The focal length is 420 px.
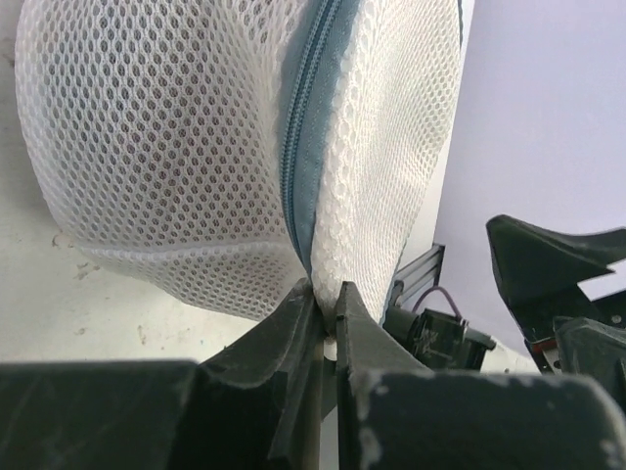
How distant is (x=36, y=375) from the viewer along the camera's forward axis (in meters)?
0.035

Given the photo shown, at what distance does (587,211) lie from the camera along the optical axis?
2.153 feet

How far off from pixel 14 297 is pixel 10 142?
0.068 metres

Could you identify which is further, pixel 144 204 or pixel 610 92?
pixel 610 92

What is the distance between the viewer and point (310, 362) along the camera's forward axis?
9.5 cm

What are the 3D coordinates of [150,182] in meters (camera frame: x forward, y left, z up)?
(0.144, 0.053, 0.017)

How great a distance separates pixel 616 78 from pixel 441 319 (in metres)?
0.470

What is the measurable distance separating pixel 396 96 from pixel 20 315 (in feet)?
0.632

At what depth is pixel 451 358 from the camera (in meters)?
0.472

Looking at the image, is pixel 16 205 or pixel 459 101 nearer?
pixel 16 205

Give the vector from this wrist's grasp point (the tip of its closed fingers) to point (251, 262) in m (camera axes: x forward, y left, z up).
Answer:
(0.004, 0.027, 0.009)

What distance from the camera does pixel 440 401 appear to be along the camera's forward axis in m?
0.031

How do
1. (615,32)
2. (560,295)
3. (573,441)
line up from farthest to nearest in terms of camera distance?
1. (615,32)
2. (560,295)
3. (573,441)

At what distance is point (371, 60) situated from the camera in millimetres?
113

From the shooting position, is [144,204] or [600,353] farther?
[600,353]

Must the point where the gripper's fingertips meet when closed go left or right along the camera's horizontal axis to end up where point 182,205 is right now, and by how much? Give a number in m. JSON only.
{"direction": "left", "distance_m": 0.050}

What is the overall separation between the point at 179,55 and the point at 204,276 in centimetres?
7.6

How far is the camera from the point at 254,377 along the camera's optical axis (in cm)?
6.8

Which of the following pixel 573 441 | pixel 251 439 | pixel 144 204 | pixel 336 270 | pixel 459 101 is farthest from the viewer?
pixel 459 101

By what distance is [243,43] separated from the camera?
0.117 m

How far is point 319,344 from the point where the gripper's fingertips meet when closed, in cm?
3.5

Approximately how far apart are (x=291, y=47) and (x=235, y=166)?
44 mm

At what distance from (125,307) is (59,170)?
0.395 feet

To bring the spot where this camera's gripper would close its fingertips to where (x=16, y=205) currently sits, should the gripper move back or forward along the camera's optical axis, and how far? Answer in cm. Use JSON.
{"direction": "forward", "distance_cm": 4.0}

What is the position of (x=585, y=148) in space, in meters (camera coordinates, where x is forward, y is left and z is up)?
(0.642, -0.435, 0.138)

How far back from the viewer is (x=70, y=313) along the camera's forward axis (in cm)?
22.0

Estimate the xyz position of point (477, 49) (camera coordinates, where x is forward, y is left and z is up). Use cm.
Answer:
(70.1, -28.1, 31.5)
